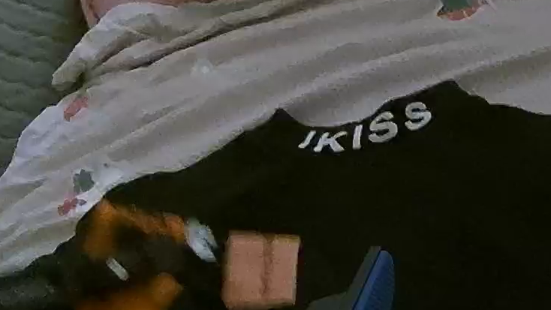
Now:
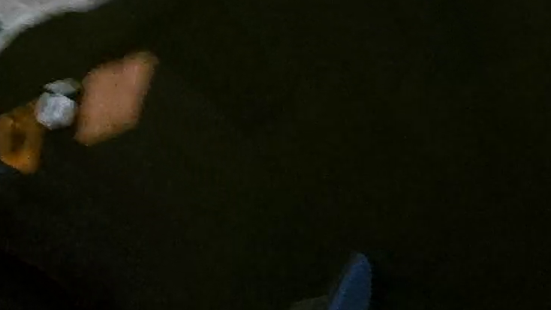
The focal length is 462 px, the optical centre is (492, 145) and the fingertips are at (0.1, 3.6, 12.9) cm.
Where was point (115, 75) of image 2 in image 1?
[248, 241]
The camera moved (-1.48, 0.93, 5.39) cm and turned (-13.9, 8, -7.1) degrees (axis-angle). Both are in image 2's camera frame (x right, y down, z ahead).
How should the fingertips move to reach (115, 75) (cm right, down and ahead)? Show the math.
Match in image 1: (248, 241)
Lens distortion: too large to triangulate
Estimated depth ~ 16.5 cm
Right of the camera ~ -18.1 cm
Down from the camera ~ -3.4 cm
Offset = (right, down, depth) - fingertips = (-18.1, -3.4, 16.5) - (0.1, 3.6, 12.9) = (-18.2, -7.0, 3.6) cm
Would the fingertips close on that exact spot? no
